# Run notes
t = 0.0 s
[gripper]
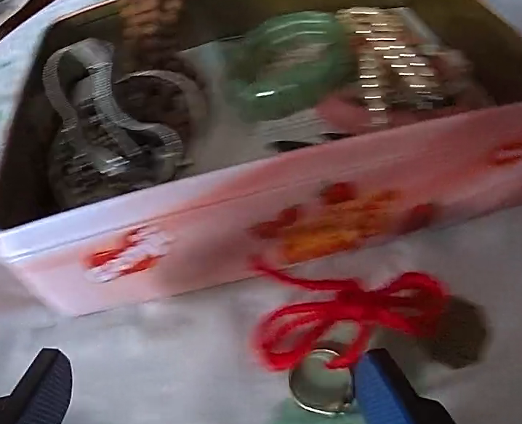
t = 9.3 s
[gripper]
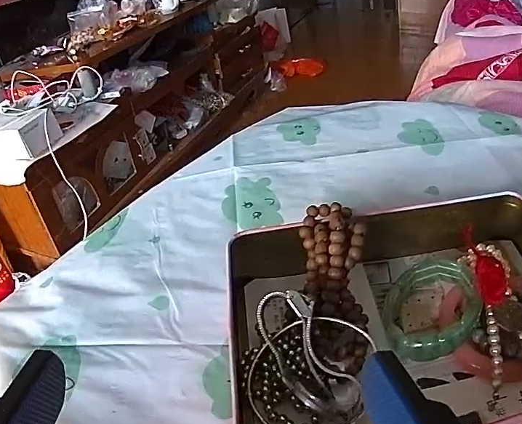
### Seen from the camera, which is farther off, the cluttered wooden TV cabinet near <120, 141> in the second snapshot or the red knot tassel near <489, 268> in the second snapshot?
The cluttered wooden TV cabinet.

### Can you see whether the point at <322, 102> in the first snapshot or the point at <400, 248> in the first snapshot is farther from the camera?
The point at <322, 102> in the first snapshot.

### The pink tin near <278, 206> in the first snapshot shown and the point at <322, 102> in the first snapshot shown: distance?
0.079 m.

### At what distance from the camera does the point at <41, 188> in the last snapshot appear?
1.030 m.

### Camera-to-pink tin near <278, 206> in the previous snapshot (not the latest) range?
0.123 m.

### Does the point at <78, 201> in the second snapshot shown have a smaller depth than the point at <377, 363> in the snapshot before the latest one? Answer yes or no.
No.

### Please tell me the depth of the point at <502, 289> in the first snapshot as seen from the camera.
0.131 m.

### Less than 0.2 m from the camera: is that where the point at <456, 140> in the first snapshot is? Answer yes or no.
Yes.

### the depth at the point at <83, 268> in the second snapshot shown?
0.316 m.

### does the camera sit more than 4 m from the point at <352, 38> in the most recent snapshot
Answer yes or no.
No.

